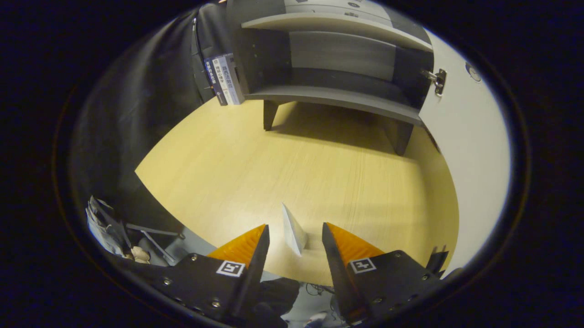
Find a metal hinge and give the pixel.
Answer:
(436,80)

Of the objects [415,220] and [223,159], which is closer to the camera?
[415,220]

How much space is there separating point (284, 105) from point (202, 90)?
0.692 meters

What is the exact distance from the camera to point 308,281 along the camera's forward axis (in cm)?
16.4

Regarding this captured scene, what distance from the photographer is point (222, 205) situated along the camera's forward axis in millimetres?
252

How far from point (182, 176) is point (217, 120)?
0.258 m

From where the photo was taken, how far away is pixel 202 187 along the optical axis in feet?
0.920

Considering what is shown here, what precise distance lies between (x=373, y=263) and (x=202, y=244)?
1.183 meters

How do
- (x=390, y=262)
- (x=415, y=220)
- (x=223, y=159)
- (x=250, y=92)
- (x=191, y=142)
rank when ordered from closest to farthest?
(x=390, y=262)
(x=415, y=220)
(x=250, y=92)
(x=223, y=159)
(x=191, y=142)

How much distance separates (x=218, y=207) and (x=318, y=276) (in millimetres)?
225

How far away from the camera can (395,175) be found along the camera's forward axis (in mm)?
263

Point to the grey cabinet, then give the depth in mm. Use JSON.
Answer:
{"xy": [333, 98], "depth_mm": 230}

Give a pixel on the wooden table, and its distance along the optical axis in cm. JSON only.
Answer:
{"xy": [319, 173], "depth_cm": 28.2}

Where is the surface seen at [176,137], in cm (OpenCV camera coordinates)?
(-45.0, -14.3, 42.3)

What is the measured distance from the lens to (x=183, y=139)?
408mm

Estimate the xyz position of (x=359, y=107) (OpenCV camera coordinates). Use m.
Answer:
(0.111, -0.124, 0.221)

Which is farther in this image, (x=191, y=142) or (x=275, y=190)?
(x=191, y=142)

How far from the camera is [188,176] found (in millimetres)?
300

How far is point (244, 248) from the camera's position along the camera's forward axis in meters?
0.093

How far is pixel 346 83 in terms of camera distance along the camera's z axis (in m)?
0.288
